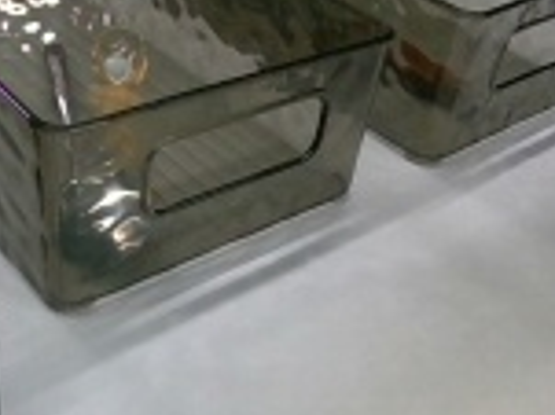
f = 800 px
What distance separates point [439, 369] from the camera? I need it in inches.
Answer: 11.1 inches
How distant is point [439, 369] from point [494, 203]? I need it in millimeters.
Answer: 116 millimeters
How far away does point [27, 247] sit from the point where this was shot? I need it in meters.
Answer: 0.275 meters
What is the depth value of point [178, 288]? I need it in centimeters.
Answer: 29.7 centimeters
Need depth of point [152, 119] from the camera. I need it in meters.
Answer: 0.252 meters
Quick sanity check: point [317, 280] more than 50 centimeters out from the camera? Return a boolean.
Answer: False
